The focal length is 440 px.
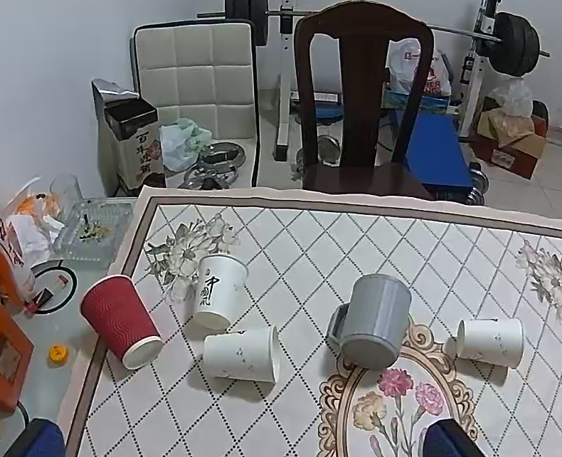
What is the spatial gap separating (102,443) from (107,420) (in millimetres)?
34

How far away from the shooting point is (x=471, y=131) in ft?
7.57

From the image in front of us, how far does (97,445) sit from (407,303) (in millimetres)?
456

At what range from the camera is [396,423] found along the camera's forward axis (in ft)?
1.67

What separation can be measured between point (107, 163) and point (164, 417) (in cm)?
93.4

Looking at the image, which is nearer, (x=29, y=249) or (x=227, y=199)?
(x=29, y=249)

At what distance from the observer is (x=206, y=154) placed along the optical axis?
142.0cm

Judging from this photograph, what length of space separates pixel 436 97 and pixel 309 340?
189.4 cm

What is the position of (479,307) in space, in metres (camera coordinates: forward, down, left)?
(0.650, 0.117, -0.325)

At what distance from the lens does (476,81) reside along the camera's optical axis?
2.16m

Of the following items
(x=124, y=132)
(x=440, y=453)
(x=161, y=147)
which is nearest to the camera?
(x=440, y=453)

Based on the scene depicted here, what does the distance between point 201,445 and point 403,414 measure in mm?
265

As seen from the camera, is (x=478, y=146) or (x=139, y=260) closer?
(x=139, y=260)

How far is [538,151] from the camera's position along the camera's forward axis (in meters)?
2.10

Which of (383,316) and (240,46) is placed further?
(240,46)

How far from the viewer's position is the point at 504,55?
1893 mm

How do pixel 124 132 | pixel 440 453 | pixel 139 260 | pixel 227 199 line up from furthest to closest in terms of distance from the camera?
pixel 124 132, pixel 227 199, pixel 139 260, pixel 440 453

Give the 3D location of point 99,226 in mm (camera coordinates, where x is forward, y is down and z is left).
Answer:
(751, -10, 328)

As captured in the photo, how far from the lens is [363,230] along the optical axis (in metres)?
0.76

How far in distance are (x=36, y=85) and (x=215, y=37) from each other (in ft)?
2.25

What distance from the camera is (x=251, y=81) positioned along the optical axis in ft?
4.70

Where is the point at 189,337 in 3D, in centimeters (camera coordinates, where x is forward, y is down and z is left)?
(60.0, 15.4, 13.0)

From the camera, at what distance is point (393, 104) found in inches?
85.83
